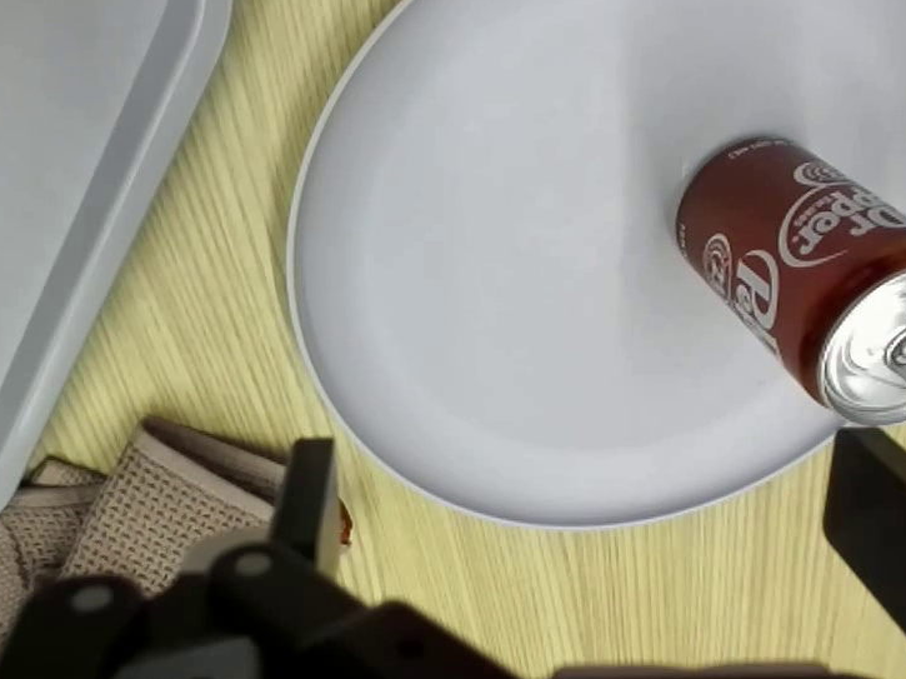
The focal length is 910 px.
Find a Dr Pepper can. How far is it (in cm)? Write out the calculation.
Position in the image: (836, 283)
Opposite edges: (778, 358), (883, 201)
Size in pixels = √((883 − 778)² + (358 − 201)²) = 189 px
True size ≈ 5.5 cm
Distance = focal length × true size / size in pixels = 910 × 5.5 / 189 = 26.5 cm
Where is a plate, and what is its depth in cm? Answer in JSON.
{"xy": [477, 239], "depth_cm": 34.0}
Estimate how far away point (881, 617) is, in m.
0.502
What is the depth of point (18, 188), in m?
0.310
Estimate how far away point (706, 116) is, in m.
0.323
